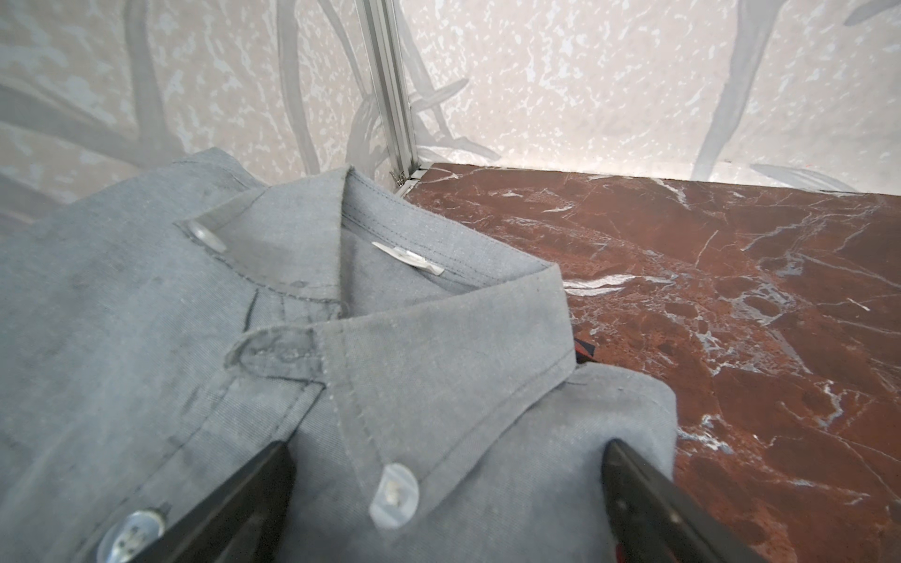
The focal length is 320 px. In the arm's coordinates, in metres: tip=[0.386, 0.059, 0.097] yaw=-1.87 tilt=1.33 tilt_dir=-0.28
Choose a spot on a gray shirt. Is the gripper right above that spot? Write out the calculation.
Gray shirt: pixel (214, 321)
Going straight down, the gripper lands at: (446, 463)
Error right in the image ≈ -0.076 m
Error up in the image ≈ 0.037 m
Image right, in the arm's axes = (cos(yaw), sin(yaw)) = (cos(-1.87), sin(-1.87)) = (-0.295, -0.956)
Image up, in the arm's axes = (-sin(yaw), cos(yaw)) = (0.956, -0.295)
Move = error right · image right + error up · image up = -0.076 · (-0.295, -0.956) + 0.037 · (0.956, -0.295) = (0.058, 0.062) m
Goal = tip + move = (0.386, 0.059) + (0.058, 0.062) = (0.444, 0.121) m
Length of the move = √(0.058² + 0.062²) = 0.085 m
Lined up (within 0.02 m)? 0.085 ≥ 0.02, so no
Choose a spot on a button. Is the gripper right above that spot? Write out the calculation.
Button: pixel (405, 495)
Going straight down, the gripper lands at: (446, 463)
Error right in the image ≈ -0.008 m
Error up in the image ≈ -0.011 m
Image right, in the arm's axes = (cos(yaw), sin(yaw)) = (cos(-1.87), sin(-1.87)) = (-0.295, -0.956)
Image up, in the arm's axes = (-sin(yaw), cos(yaw)) = (0.956, -0.295)
Move = error right · image right + error up · image up = -0.008 · (-0.295, -0.956) + (-0.011) · (0.956, -0.295) = (-0.008, 0.011) m
Goal = tip + move = (0.386, 0.059) + (-0.008, 0.011) = (0.378, 0.070) m
Length of the move = √((-0.008)² + 0.011²) = 0.014 m
Lined up (within 0.02 m)? 0.014 < 0.02, so yes
